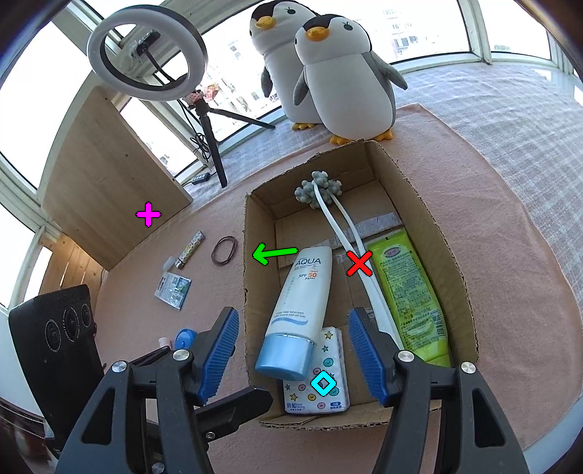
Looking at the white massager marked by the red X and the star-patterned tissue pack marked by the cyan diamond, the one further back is the white massager.
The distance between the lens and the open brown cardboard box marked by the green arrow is 0.24 meters.
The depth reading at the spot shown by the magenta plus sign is 0.51 meters.
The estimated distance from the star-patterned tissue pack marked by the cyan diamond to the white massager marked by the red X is 0.11 meters.
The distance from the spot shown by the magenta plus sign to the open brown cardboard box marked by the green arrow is 0.46 meters.
